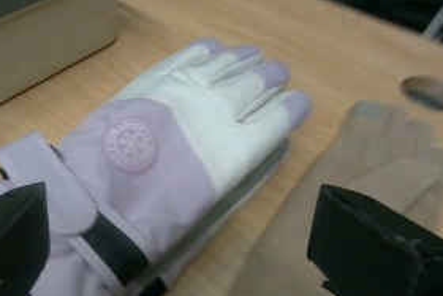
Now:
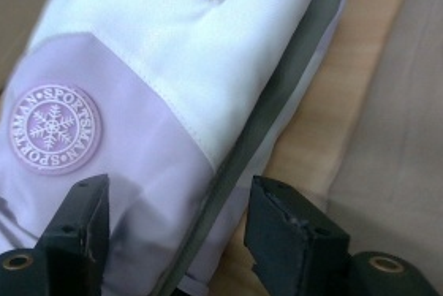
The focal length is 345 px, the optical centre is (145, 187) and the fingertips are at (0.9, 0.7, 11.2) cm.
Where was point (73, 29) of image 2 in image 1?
[160, 101]
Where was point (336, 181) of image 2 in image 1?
[256, 248]
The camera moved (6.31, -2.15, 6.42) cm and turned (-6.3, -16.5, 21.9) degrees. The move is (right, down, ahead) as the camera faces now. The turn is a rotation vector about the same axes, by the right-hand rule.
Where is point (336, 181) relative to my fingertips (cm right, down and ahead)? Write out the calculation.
In image 1: (256, 248)
Lens distortion: small
Corrected for the turn = (256, 248) rotated by (6.3, 16.5, -21.9) degrees = (387, 143)
Disparity in x = 387 − 336 = 51 px
Pixels from centre = 387 − 145 = 242 px
Depth = (focal length × move right − pixels from centre × move ahead) ÷ disparity = (345 × 6.31 − 242 × 6.42) ÷ 51 = (2176.95 − 1553.64) ÷ 51 = 623.31 ÷ 51 = 12.2 cm
Right of the camera = (x − centre x) × depth ÷ focal length = (336 − 145) × 12.2 ÷ 345 = 6.8 cm
Down from the camera = (y − centre y) × depth ÷ focal length = (181 − 187) × 12.2 ÷ 345 = -0.2 cm
From the fingertips = (right, down, depth) − fingertips = (6.8, -0.2, 12.2) − (0.9, 0.7, 11.2) = (5.9, -0.9, 1.0) cm
Would the fingertips close on that exact spot? no
